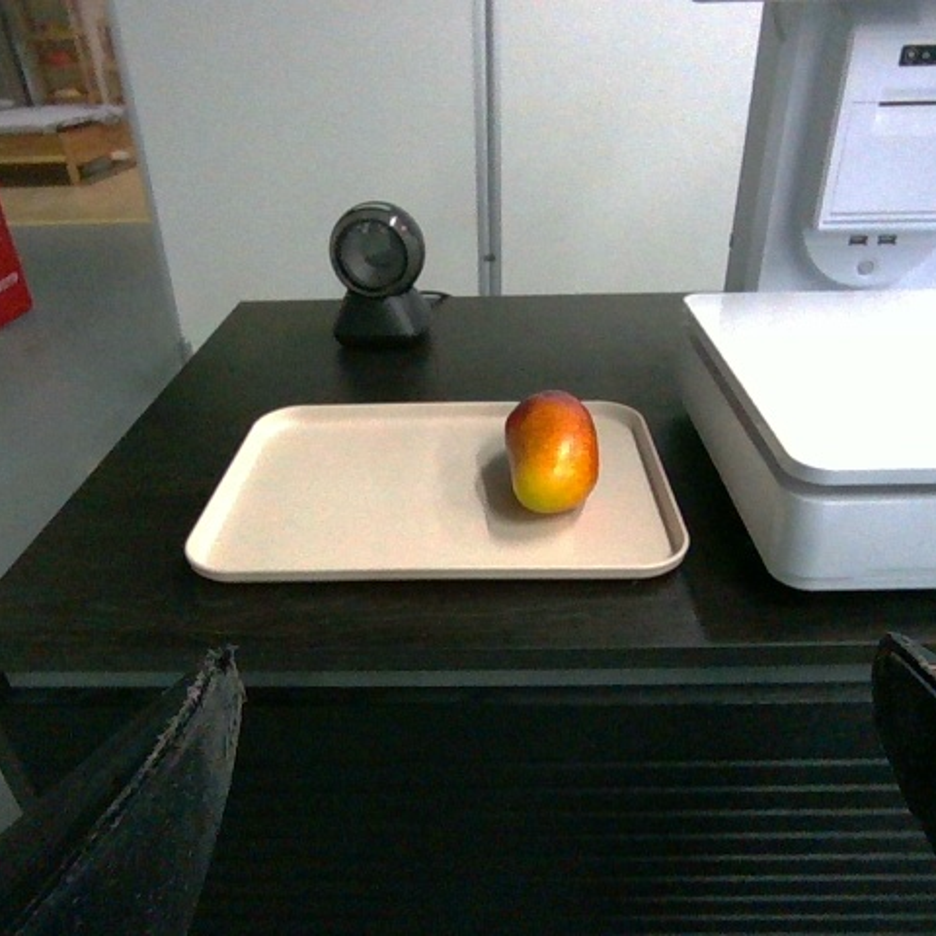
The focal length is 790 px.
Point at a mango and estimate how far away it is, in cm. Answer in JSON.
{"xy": [550, 453], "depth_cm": 48.3}
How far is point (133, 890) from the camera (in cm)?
6.6
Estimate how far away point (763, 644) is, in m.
0.40
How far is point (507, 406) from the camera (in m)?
0.62
